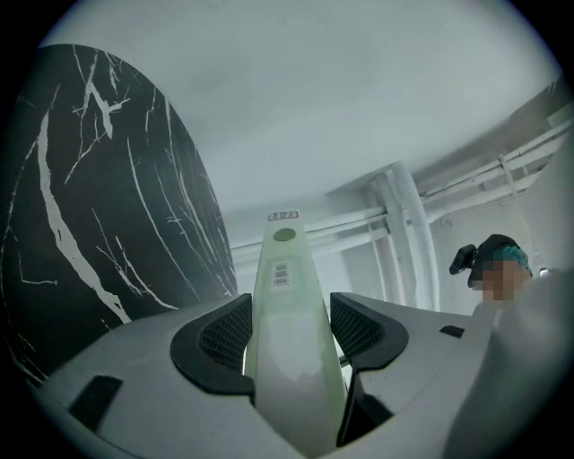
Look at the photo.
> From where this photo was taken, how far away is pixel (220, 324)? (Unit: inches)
~2.2 inches
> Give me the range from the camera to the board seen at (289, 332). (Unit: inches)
~2.9 inches
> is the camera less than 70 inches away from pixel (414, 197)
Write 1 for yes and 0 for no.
1
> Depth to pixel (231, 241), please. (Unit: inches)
~33.6 inches
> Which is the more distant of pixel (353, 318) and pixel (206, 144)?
pixel (206, 144)
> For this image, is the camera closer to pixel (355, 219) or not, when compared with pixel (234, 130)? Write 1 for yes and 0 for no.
0
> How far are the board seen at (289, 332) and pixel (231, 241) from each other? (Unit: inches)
~34.3 inches
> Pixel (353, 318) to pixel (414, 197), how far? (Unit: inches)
~47.0 inches
